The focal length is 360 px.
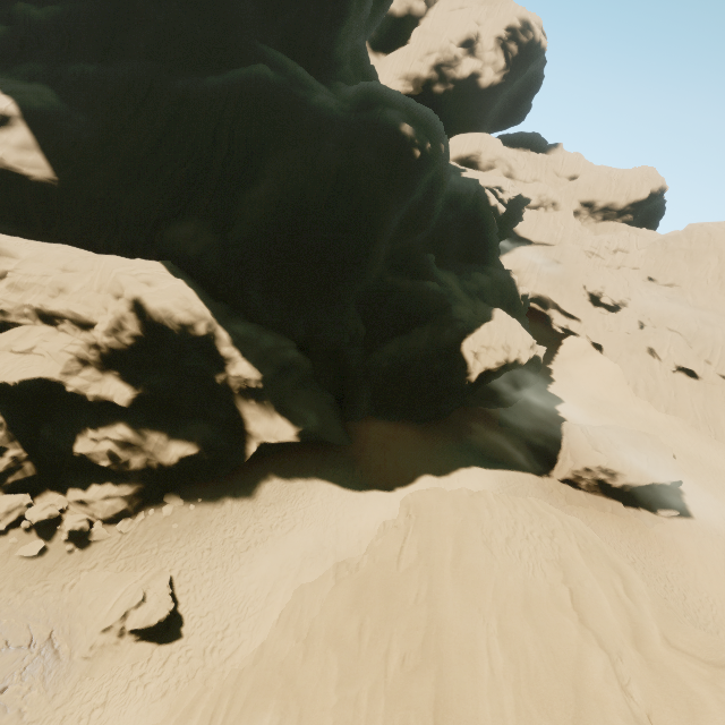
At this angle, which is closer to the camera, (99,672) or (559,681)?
(559,681)

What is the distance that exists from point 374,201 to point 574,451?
29.9m

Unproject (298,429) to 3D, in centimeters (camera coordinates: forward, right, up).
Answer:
(2759, -487, -513)

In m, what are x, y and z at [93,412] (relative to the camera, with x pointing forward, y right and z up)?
(20.73, -15.39, -2.88)

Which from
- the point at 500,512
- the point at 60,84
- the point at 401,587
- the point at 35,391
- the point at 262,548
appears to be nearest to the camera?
the point at 401,587

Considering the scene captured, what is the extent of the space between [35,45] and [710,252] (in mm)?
87323

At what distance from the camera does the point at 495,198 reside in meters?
49.2

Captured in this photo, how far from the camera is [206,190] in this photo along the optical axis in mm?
31984

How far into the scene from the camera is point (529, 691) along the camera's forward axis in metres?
10.0

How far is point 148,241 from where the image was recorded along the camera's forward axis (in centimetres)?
3005

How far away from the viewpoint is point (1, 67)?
28281 millimetres

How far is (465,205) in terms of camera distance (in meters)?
45.3

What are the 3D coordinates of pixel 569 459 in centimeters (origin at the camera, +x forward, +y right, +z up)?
(3462, 1975, -925)

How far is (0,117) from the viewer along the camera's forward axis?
2547 cm

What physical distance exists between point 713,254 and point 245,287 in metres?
71.2

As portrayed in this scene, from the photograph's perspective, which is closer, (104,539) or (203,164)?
(104,539)

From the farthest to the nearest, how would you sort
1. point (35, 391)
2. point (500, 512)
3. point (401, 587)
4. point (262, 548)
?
point (262, 548), point (35, 391), point (500, 512), point (401, 587)

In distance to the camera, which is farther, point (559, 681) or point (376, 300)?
point (376, 300)

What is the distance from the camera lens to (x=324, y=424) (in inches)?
1178

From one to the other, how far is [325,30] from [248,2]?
806 centimetres

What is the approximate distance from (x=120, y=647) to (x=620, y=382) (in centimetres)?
6062

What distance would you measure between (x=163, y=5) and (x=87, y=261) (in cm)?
2378

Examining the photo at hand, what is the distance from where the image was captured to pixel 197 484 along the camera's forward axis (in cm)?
2397
